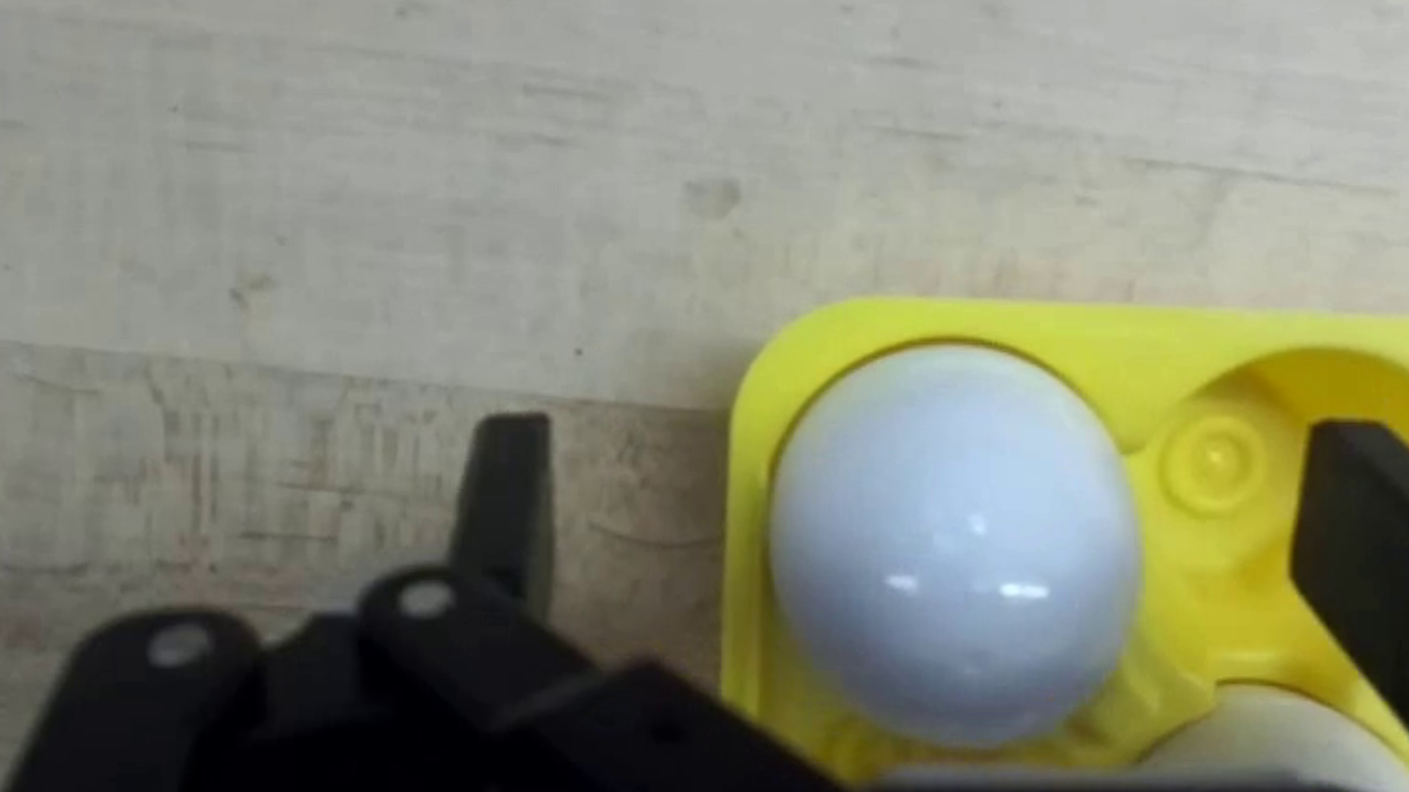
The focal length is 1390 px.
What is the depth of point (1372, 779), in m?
0.174
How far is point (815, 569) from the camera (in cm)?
15.9
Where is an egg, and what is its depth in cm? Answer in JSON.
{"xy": [951, 489], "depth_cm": 15.4}
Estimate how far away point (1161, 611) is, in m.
0.197
